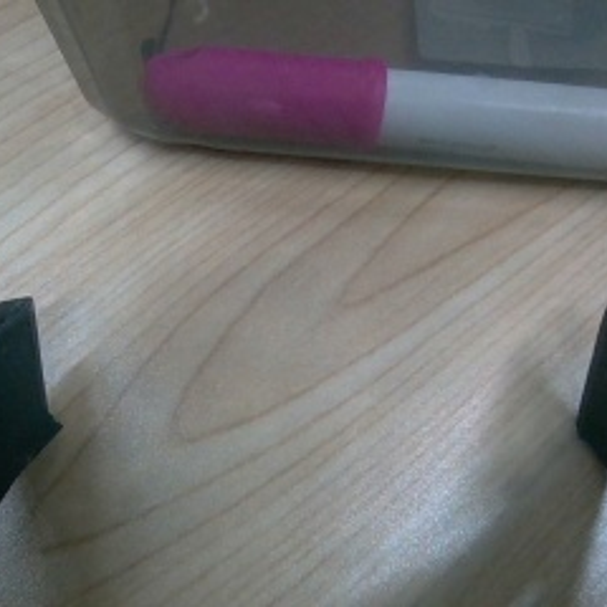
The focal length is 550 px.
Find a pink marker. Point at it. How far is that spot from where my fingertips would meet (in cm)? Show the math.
Where the fingertips would meet: pixel (307, 340), depth ≈ 11.4 cm
Pink marker: pixel (236, 94), depth ≈ 10.5 cm
Ahead = object depth - fingertip depth = 10.5 - 11.4 = -0.9 cm
Right of the fingertips ≈ -1.4 cm
Down from the fingertips ≈ -4.8 cm
Total distance = √(ahead² + right² + down²) = √((-0.9)² + (-1.4)² + (-4.8)²) = 5.1 cm
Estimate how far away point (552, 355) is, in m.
0.105
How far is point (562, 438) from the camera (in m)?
0.098
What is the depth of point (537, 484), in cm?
9.5
